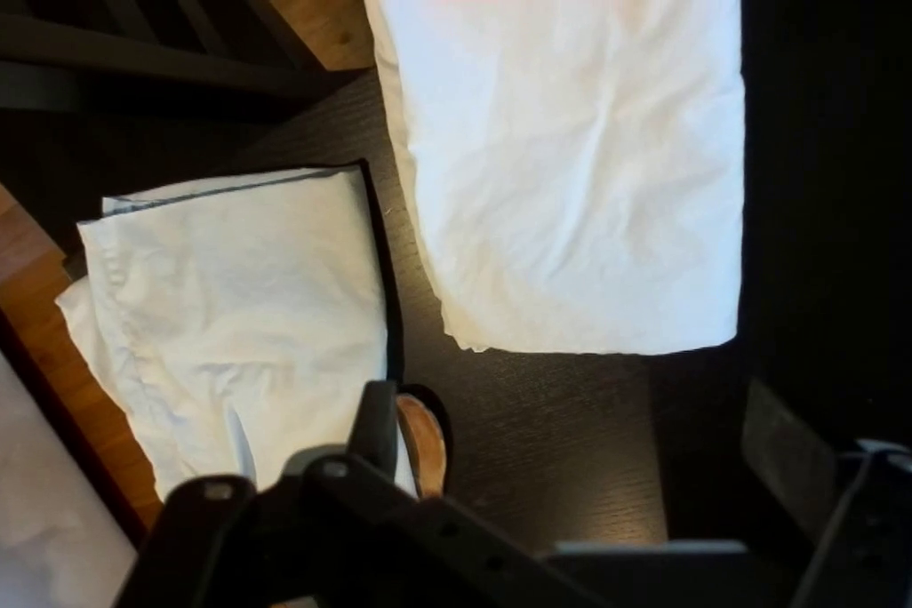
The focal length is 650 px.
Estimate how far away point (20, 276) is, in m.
1.627
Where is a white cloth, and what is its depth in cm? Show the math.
Position in the image: (581, 187)
Opposite edges: (399, 177), (743, 177)
Span in the image = 743 - 399 = 344 px
Physical span ≈ 18.4 cm
Distance from the camera = focal length · physical span / span in the image = 650 · 18.4 / 344 = 34.8 cm
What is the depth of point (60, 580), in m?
1.587
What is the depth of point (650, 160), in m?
0.345
